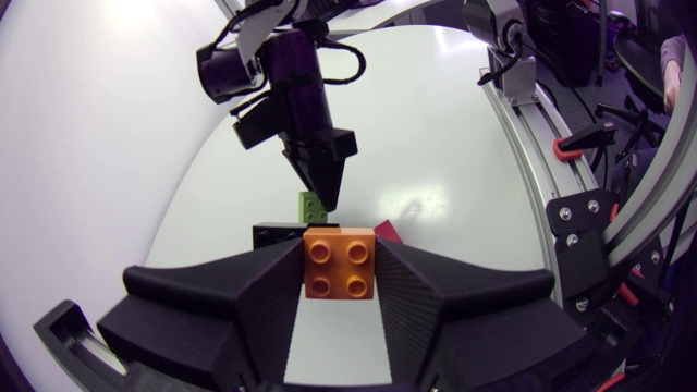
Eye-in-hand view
I want to know how far the spot at x=389, y=148 is from the spot at x=166, y=245.
[1] 54.8 inches
[2] 23.3 inches
[3] 15.2 inches
[4] 35.7 inches
Answer: [2] 23.3 inches
I want to know how far the spot at x=415, y=198 is from the spot at x=196, y=125.
[1] 90.2 inches
[2] 149.0 inches
[3] 33.0 inches
[4] 54.6 inches
Answer: [3] 33.0 inches
I want to know how far the spot at x=477, y=231 is from the spot at x=202, y=248.
[1] 19.1 inches
[2] 27.7 inches
[3] 9.2 inches
[4] 13.2 inches
Answer: [1] 19.1 inches
Give me the depth of the spot at x=477, y=231.
[1] 14.8 inches
[2] 9.5 inches
Answer: [2] 9.5 inches
